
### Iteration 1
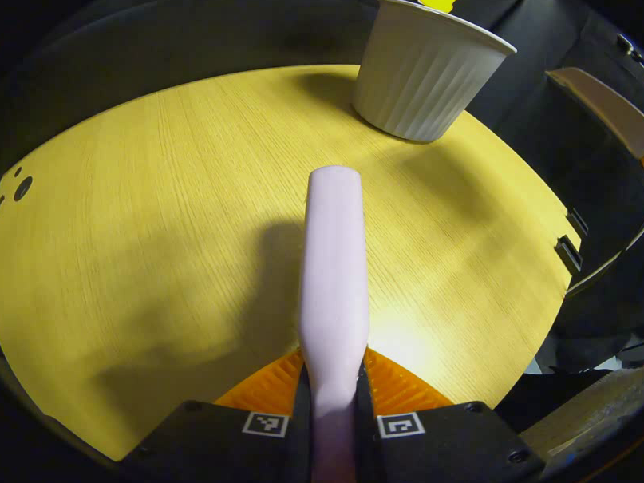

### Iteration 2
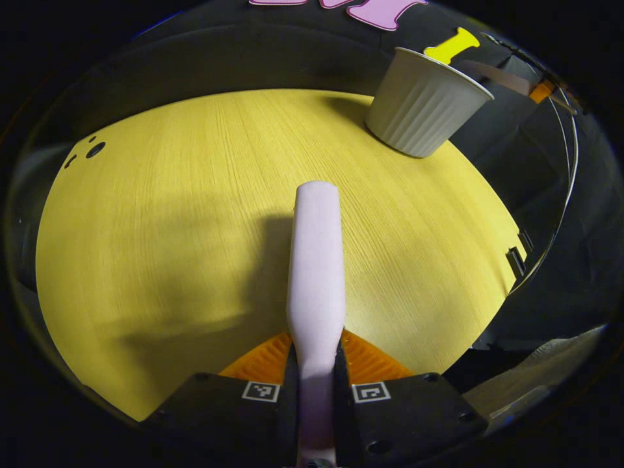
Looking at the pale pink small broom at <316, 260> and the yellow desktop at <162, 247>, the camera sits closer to the pale pink small broom.
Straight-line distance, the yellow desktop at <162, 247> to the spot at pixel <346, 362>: 0.180 metres.
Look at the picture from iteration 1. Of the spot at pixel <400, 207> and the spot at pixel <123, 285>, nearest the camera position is the spot at pixel <123, 285>.
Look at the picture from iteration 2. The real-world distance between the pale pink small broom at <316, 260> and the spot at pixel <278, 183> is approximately 0.129 metres.
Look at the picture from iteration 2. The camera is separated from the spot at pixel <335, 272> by 0.112 metres.
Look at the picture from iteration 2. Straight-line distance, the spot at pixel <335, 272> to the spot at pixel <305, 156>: 0.185 metres.
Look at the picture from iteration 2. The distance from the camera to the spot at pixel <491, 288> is 0.223 metres.
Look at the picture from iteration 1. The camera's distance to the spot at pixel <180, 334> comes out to 0.153 metres.
